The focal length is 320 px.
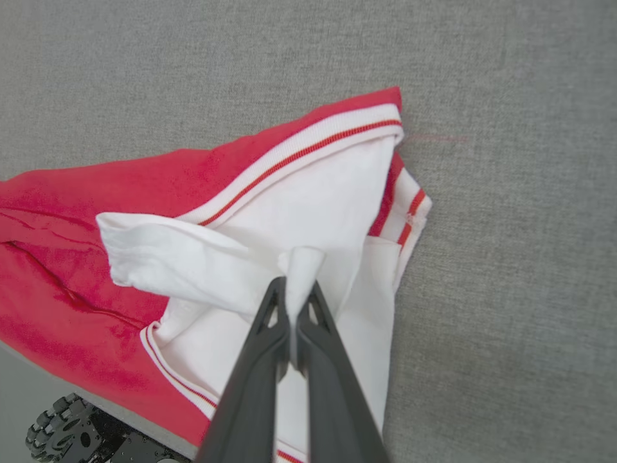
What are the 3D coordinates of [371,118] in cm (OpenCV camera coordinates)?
(2.4, -4.4, 12.9)

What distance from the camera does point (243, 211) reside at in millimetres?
152

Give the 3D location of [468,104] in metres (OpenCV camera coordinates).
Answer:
(0.067, -0.054, 0.141)

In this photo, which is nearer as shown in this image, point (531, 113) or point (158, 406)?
point (531, 113)

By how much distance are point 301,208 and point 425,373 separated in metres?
0.089

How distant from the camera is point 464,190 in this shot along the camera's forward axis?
136mm

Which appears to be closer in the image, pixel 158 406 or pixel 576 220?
pixel 576 220

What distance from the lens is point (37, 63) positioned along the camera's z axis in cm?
25.7

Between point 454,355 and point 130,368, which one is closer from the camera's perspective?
point 454,355

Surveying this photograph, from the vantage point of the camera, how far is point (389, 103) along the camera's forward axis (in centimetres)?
13.1

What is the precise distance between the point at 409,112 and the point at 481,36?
0.043 metres

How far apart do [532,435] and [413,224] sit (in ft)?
0.309

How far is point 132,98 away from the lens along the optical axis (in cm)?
20.7

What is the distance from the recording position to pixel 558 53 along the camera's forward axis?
13.6 centimetres

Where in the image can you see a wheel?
[64, 430]

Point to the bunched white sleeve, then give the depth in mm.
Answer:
(187,263), 129 mm

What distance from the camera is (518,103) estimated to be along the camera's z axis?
136 mm

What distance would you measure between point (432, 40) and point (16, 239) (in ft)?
0.936

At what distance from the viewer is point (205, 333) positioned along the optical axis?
0.162 meters
